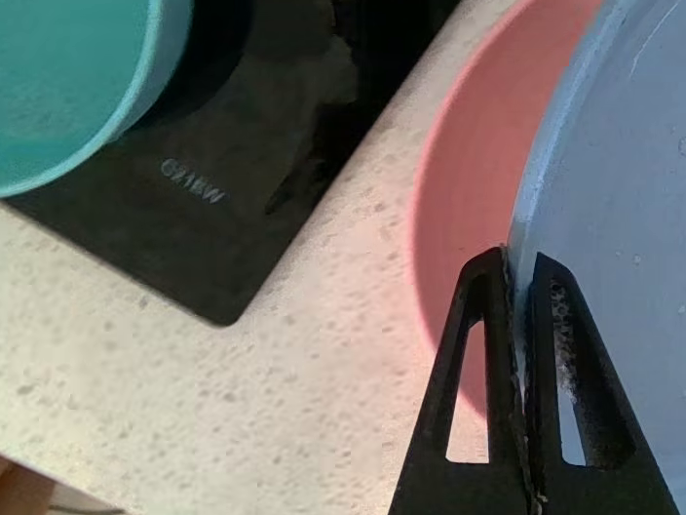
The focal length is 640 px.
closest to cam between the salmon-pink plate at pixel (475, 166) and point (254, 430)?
Going with the salmon-pink plate at pixel (475, 166).
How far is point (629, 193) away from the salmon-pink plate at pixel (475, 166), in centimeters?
Looks like 8.0 centimeters.
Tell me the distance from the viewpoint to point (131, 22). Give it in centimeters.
Depth: 21.2 centimeters.
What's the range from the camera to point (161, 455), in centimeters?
27.6 centimeters.
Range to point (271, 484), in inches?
Around 11.0 inches.
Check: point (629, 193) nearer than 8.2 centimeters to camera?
No.
